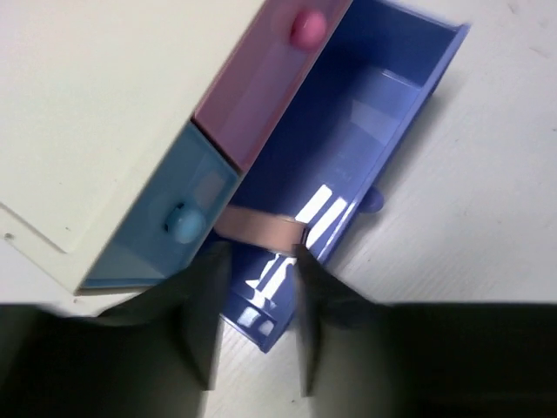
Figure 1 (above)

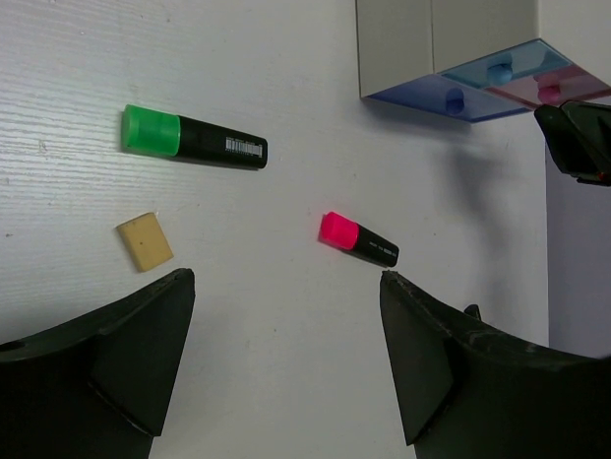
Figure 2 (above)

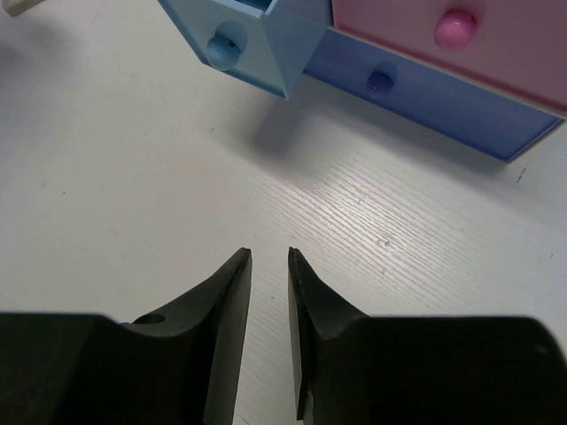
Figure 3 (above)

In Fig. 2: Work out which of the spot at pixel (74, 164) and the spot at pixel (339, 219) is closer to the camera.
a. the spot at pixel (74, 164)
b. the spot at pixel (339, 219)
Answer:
a
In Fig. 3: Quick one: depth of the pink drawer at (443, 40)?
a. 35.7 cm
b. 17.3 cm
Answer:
b
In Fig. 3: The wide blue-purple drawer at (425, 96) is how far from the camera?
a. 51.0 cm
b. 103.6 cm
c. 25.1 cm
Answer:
c
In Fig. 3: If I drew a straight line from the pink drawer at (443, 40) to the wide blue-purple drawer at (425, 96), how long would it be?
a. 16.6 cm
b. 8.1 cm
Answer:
b
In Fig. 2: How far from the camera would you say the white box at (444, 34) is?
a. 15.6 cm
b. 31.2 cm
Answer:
b
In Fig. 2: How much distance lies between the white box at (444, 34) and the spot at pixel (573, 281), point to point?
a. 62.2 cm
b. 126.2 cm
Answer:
a
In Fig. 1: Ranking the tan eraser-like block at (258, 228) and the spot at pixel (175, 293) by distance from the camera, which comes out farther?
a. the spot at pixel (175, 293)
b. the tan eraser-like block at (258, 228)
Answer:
b
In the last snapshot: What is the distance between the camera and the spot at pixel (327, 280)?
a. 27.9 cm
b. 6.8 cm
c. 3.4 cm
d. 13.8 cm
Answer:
a
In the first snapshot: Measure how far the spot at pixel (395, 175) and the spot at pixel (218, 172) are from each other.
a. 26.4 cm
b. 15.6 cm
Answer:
b
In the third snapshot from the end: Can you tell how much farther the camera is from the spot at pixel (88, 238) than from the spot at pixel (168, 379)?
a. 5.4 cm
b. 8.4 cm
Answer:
a
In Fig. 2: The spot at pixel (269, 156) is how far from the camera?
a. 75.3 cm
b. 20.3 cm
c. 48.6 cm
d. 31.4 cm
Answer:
d
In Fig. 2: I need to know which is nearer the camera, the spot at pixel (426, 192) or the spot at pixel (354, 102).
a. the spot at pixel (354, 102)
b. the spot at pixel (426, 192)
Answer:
a
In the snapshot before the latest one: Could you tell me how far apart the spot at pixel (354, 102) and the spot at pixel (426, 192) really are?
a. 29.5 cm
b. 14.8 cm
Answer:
b
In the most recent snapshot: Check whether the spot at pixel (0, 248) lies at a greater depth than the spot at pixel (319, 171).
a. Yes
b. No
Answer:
a
